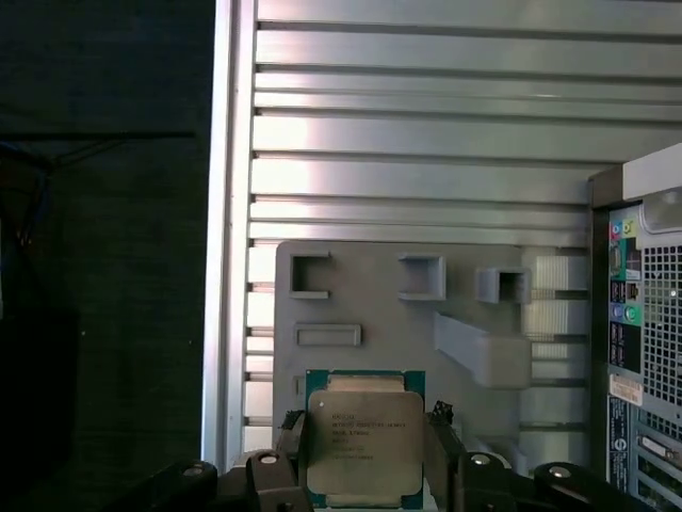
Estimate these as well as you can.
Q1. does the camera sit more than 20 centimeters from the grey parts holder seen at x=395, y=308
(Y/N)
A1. Y

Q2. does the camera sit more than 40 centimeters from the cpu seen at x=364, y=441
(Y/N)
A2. N

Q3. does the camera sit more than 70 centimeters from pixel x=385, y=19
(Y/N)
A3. N

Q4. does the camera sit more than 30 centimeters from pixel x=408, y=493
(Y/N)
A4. N

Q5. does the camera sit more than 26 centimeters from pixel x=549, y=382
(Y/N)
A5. Y

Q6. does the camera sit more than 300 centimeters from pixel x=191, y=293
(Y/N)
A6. N

